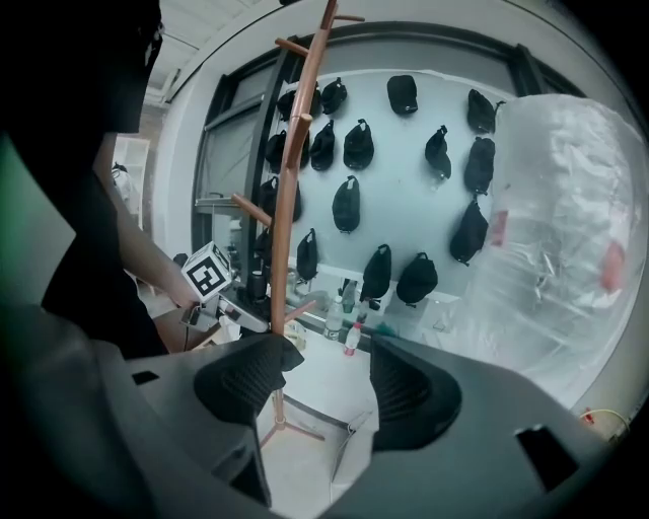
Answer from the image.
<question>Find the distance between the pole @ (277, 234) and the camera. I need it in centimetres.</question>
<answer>Approximately 26.6 cm.</answer>
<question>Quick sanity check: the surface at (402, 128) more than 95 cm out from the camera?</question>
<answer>No.</answer>
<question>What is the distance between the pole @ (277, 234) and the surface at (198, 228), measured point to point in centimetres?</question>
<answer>Approximately 164.0 cm.</answer>
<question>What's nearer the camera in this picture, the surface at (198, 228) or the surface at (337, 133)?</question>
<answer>The surface at (337, 133).</answer>
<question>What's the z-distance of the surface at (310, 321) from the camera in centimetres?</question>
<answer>Approximately 93.8 cm.</answer>
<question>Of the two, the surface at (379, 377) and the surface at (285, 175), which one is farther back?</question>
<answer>The surface at (285, 175).</answer>
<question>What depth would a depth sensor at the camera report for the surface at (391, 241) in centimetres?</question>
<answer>Approximately 70.3 cm.</answer>
